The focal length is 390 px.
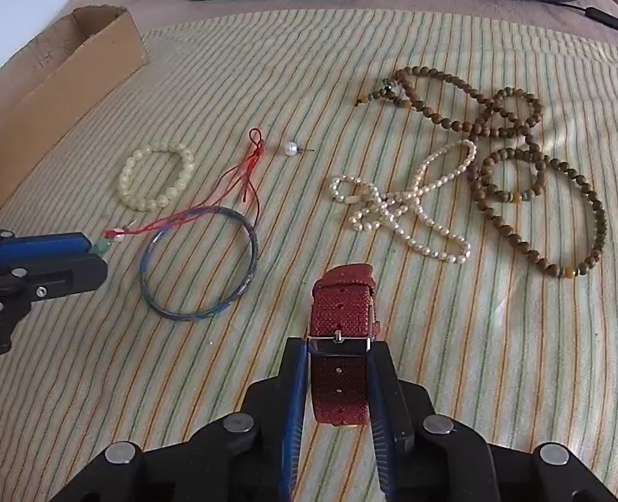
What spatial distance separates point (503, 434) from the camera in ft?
0.449

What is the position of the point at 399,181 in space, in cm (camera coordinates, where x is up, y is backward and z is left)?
(3.9, -21.1, -5.0)

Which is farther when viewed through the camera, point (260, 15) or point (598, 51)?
point (260, 15)

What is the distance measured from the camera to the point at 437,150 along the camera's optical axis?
21.8 cm

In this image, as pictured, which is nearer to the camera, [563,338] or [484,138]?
[563,338]

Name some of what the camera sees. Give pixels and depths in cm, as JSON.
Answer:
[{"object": "red watch strap", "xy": [343, 309], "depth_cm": 12.4}, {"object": "brown wooden beads", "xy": [535, 164], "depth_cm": 19.7}]

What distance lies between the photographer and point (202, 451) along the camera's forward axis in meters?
0.070

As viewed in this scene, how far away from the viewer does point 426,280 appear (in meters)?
0.179

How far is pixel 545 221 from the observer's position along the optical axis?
183mm

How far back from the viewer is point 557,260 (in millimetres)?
171

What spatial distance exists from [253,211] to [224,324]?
6.7 cm

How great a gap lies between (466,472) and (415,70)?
0.263 metres

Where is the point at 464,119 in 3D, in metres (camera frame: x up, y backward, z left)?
(0.086, -0.228, -0.101)

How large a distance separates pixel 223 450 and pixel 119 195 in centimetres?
22.1

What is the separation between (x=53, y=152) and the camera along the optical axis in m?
0.291

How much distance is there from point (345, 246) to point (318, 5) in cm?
30.2

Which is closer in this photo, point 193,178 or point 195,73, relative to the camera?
point 193,178

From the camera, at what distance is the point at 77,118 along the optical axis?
0.304 metres
